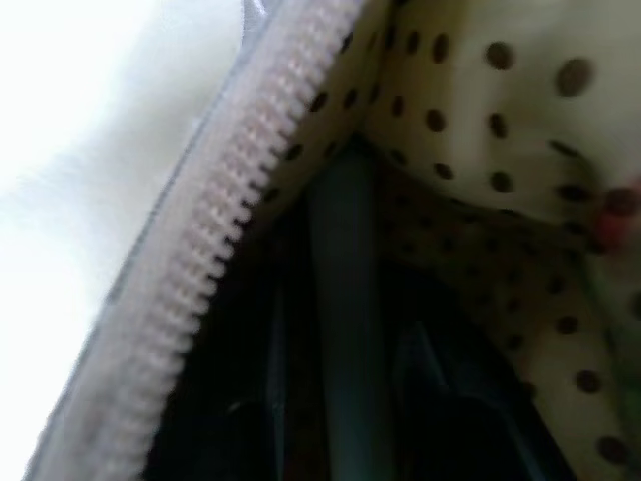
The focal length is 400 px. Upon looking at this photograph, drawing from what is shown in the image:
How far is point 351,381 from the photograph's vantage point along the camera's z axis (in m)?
0.078

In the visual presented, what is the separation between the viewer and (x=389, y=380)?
3.04 inches

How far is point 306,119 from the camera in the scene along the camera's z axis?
0.056 m

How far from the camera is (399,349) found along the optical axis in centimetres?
7.0

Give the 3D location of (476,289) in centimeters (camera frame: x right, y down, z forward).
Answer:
(3.5, 1.0, 8.5)

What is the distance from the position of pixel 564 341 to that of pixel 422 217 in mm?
35

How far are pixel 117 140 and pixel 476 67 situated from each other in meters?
0.103

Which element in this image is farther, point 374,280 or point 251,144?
point 374,280

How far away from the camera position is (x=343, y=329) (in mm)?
80

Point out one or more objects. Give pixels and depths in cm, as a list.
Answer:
- zipper teeth [241, 200]: 5.1 cm
- slim pale green shaft [346, 302]: 8.0 cm

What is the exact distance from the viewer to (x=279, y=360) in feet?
0.205

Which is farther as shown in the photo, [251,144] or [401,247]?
[401,247]

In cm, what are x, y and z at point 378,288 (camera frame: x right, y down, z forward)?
(1.3, 1.0, 8.0)

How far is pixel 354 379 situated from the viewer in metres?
0.078

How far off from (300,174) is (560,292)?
0.051m

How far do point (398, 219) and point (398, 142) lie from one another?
0.068 ft

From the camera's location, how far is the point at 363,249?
8.1 cm
